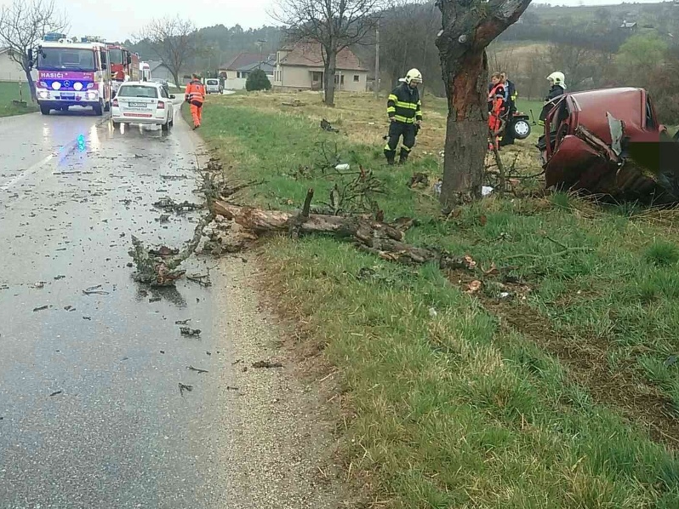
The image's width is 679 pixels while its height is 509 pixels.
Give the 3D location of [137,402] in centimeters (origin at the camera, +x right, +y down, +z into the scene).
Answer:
(-122, 89, 381)

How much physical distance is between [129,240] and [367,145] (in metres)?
8.38

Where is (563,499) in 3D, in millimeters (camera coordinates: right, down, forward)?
(931, 1015, 2637)

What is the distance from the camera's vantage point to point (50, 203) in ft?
29.7

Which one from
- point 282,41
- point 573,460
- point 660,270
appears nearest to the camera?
point 573,460

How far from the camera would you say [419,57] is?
1986 inches

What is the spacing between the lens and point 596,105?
843 cm

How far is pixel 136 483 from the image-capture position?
3.05 metres

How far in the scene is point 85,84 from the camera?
25717mm

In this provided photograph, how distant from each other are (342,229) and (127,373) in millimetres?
3202

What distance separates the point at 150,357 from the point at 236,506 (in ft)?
5.89

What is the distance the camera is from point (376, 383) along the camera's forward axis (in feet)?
12.3

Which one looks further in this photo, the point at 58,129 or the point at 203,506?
the point at 58,129

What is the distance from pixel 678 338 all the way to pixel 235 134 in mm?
15364

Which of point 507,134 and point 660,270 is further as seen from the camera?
point 507,134

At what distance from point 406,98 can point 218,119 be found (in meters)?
13.6

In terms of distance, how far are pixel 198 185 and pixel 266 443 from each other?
316 inches

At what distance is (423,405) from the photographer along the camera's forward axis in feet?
11.2

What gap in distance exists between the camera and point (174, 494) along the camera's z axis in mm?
2982

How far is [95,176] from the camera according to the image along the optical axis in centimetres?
1155

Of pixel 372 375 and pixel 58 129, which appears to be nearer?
pixel 372 375

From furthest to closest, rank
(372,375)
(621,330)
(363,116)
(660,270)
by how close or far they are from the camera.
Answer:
(363,116) > (660,270) > (621,330) > (372,375)

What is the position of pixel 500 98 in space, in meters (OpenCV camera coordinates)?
(3.50, -3.39, 13.64)
